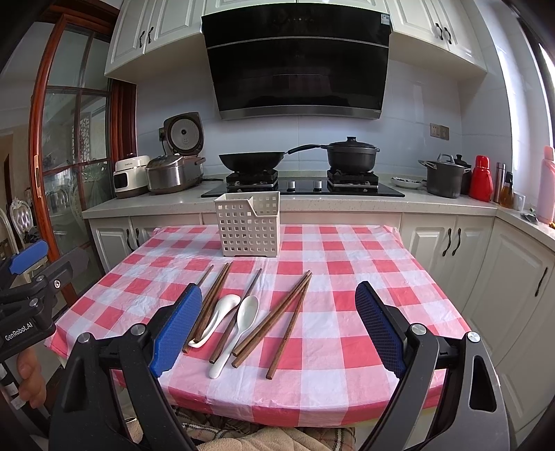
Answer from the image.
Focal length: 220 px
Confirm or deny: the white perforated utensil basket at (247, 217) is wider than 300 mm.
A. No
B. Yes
A.

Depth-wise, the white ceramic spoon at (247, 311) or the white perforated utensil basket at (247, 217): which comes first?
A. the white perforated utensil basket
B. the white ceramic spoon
B.

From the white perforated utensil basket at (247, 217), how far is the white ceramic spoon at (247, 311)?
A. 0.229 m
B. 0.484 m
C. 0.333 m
A.

